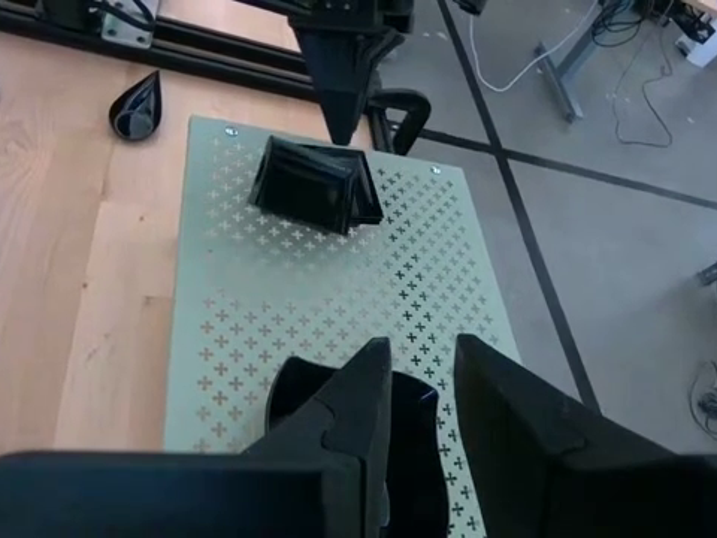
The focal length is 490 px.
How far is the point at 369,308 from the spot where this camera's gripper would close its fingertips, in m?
0.209

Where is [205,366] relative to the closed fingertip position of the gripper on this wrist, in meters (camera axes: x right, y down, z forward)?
(-0.095, 0.033, 0.150)

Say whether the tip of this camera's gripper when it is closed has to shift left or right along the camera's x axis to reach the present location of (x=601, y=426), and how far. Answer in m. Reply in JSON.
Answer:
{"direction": "right", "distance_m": 0.019}

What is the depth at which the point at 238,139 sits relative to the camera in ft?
1.158

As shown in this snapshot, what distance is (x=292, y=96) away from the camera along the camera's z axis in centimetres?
63.6

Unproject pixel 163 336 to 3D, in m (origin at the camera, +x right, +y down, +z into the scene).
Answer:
(-0.165, 0.058, 0.412)

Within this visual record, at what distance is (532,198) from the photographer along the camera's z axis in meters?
2.179

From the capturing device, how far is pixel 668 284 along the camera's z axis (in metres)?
2.210

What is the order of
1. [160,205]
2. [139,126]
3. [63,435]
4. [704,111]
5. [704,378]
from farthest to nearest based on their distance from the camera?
[704,111], [704,378], [139,126], [160,205], [63,435]

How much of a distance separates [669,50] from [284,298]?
491.6 centimetres

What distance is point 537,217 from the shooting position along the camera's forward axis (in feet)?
6.933

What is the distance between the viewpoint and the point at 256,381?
26.4 cm

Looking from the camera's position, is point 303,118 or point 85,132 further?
point 303,118

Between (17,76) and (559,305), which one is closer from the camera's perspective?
(17,76)

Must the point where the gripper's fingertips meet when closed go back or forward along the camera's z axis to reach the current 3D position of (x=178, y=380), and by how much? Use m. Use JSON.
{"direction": "forward", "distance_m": 0.141}

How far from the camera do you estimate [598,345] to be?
1823 mm

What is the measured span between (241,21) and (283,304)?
0.532 metres

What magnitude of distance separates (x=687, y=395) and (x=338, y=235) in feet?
6.800

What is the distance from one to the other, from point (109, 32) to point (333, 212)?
41.3 centimetres

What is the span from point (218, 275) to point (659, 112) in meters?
3.780

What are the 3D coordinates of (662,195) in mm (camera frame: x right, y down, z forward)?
(1689, -411, 2634)

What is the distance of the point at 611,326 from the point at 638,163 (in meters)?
1.306

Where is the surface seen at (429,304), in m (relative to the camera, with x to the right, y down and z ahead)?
(0.050, 0.025, 0.338)

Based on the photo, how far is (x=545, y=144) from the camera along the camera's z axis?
8.134ft

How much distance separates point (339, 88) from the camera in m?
0.295

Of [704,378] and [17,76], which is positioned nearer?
[17,76]

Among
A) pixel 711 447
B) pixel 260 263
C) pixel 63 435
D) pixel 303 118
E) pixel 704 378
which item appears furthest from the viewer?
pixel 704 378
